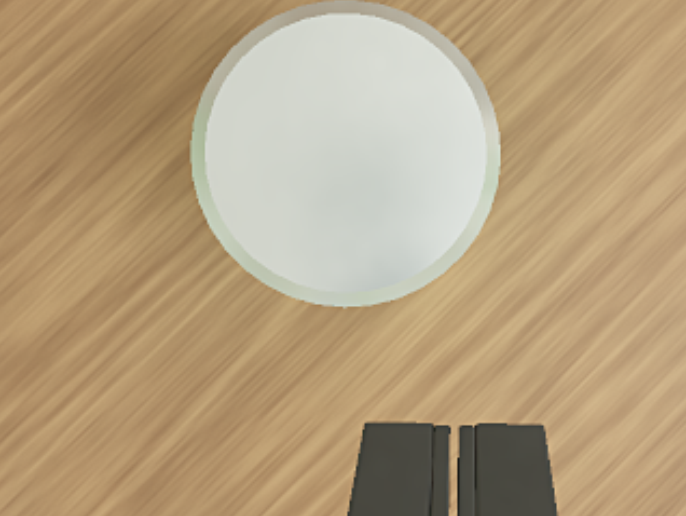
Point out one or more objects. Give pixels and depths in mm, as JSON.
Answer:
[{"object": "can", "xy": [346, 154], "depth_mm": 199}]

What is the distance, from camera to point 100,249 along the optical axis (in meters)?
0.315

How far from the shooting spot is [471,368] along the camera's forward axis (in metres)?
0.314

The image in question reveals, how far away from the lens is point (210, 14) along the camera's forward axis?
1.004ft

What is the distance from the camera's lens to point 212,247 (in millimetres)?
314

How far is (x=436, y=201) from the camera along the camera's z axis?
20.0cm
